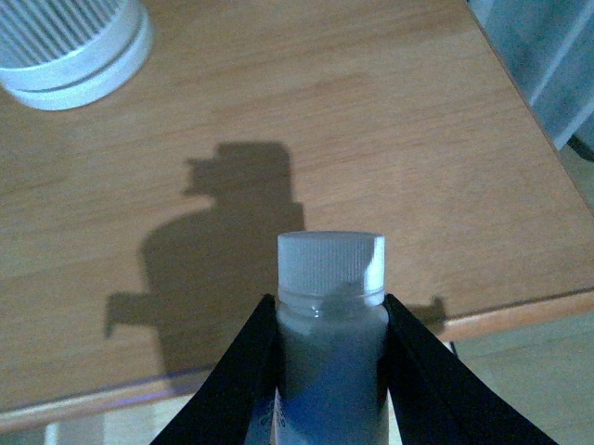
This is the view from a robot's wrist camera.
Along the camera's viewing axis, the medicine bottle at column 330, row 278 is 3.2 in out.
The camera sees the surface at column 299, row 262 at a depth of 3.3 in.
Comparing how far the surface at column 418, row 258 and the surface at column 366, row 31 are from the camera, the farther is the surface at column 366, row 31.
Looking through the camera, the surface at column 141, row 177 is about 9.6 in away.
Looking at the surface at column 204, row 77 and the surface at column 308, row 268, what sits nearer the lens is the surface at column 308, row 268.
The z-distance from the camera to the surface at column 158, row 164 is 9.7 in.
